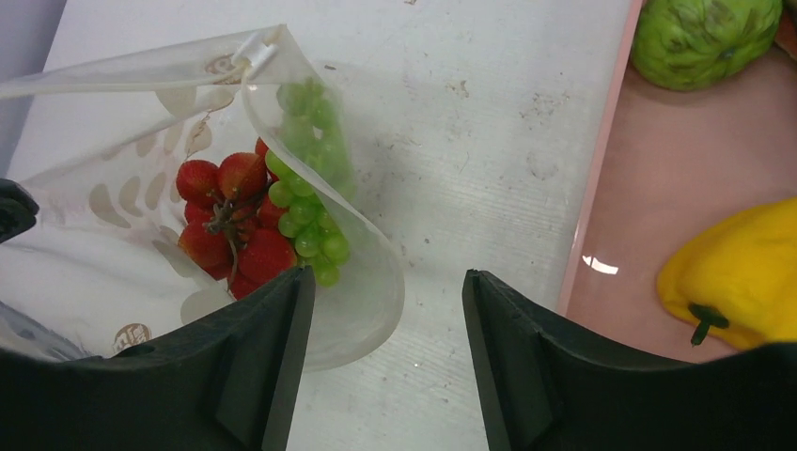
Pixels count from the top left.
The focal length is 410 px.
Suppose the picture is drawn on a screen starting at its bottom row. Which shows up first, the yellow pepper seen at (x=726, y=284) or the green round fruit seen at (x=701, y=38)? Return JSON.
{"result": "the yellow pepper"}

Scrolling through this picture from its upper end, which of the green round fruit seen at (x=701, y=38) or the yellow pepper seen at (x=726, y=284) do you come across first? Return JSON.
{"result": "the green round fruit"}

To slide the green round fruit seen at (x=701, y=38) toward the centre of the photo, which side of it should you push on, left or right? Return JSON.
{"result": "right"}

In a left-right flipped copy of this image, is the yellow pepper seen at (x=726, y=284) to the right or left of the gripper? Return JSON.
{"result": "left"}

Splitting the photo into two halves along a vertical line through the gripper, is the yellow pepper seen at (x=726, y=284) found in the right or left part? Return JSON.
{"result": "right"}

Suppose the green round fruit seen at (x=701, y=38) and a cup placed at the exact middle of the image trade positions. Which way does the green round fruit seen at (x=701, y=38) travel, right or left? Return JSON.
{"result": "left"}

